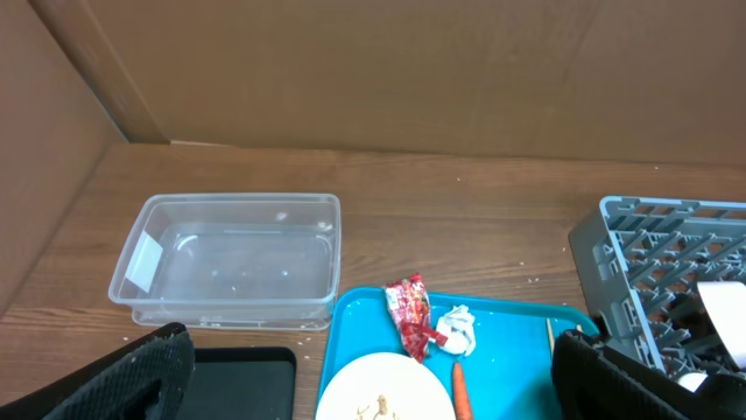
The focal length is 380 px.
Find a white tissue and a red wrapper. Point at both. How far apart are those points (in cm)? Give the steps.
White tissue: pixel (455, 326), depth: about 55.8 cm
Red wrapper: pixel (408, 301), depth: about 58.8 cm
Gap in the image plane: about 7.2 cm
Depth gap = 58.8 - 55.8 = 3.0 cm
Straight-line distance = sqrt(gap in the image plane^2 + depth gap^2) = sqrt(7.2^2 + 3.0^2) = 7.8 cm
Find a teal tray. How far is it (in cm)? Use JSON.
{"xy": [508, 363], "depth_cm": 56.0}
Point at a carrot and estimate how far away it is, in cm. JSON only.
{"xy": [462, 403], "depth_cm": 51.5}
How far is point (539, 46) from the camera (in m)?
0.603
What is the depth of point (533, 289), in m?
0.632
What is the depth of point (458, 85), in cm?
67.4
